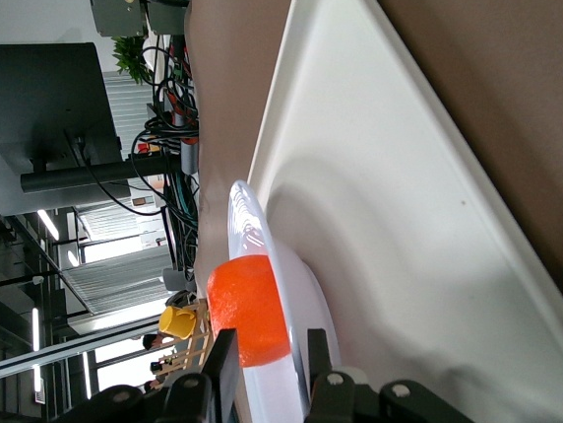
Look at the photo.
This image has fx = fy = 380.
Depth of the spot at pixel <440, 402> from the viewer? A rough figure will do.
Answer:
That's 10 centimetres.
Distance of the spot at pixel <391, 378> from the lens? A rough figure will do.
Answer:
Close to 17 centimetres.
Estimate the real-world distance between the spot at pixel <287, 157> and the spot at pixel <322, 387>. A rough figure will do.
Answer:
Around 16 centimetres.
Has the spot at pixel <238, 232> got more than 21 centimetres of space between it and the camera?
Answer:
Yes
